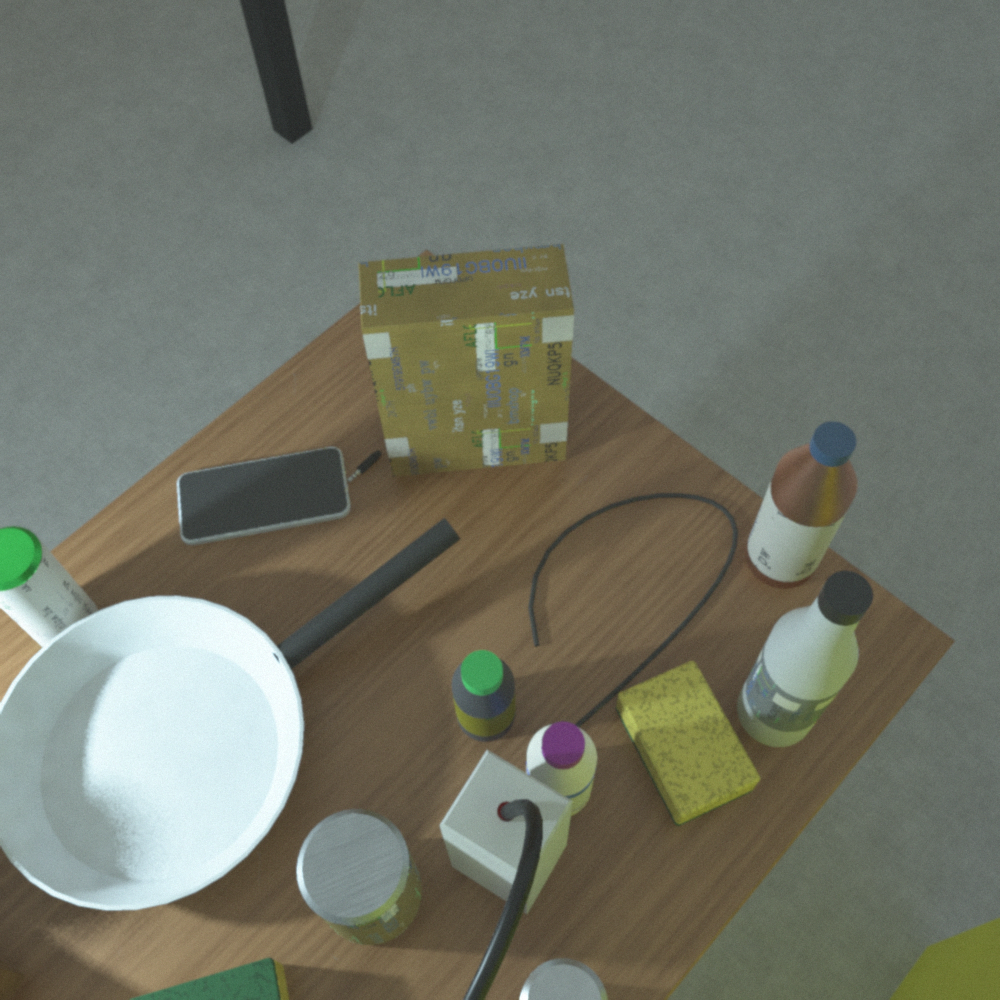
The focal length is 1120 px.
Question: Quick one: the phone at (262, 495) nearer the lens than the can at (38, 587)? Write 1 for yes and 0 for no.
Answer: 0

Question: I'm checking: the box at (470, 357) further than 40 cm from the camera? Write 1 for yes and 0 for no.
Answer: 1

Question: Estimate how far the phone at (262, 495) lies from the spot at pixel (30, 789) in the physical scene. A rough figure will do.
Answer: 30 cm

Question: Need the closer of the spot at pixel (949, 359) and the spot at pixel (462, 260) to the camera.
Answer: The spot at pixel (462, 260)

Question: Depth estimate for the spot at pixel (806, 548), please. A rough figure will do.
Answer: 87 cm

